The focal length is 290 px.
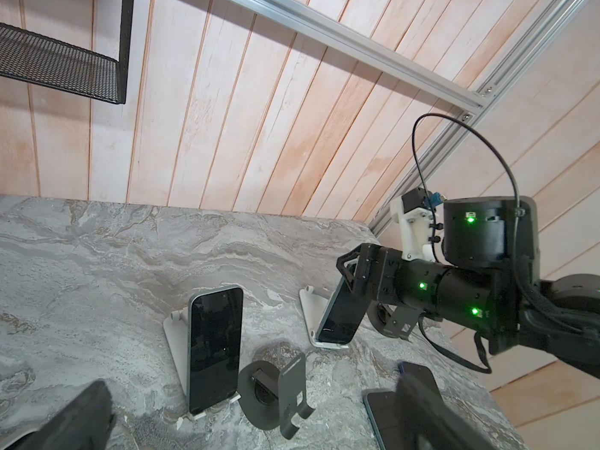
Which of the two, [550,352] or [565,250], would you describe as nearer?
[550,352]

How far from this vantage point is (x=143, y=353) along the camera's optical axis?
1.164 ft

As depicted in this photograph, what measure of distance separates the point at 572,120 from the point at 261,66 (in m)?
0.598

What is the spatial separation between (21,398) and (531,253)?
0.522 metres

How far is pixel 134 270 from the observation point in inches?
16.80

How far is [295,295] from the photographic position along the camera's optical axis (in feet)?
1.864

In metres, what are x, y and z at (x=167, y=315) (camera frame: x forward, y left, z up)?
(0.408, 0.202, -0.128)

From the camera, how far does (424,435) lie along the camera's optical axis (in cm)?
8.3

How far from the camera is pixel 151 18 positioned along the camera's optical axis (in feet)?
1.193

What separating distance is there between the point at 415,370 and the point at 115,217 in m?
0.615

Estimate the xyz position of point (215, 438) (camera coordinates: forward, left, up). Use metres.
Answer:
(0.338, 0.105, -0.246)

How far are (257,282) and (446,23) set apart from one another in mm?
571

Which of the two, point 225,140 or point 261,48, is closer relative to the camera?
point 261,48

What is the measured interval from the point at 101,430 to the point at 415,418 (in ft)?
0.303

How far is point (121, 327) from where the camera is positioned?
36.2cm

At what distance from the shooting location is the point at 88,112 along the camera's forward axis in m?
0.391

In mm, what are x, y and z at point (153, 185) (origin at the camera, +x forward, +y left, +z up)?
(517, 285, 72)

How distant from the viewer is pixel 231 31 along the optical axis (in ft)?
1.387

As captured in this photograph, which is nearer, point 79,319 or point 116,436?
point 116,436

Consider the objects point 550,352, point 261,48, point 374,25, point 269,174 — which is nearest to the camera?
point 550,352

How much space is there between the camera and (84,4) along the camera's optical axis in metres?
0.320

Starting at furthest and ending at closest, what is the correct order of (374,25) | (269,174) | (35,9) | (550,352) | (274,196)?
(274,196) → (269,174) → (374,25) → (35,9) → (550,352)

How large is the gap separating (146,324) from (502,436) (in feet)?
2.163
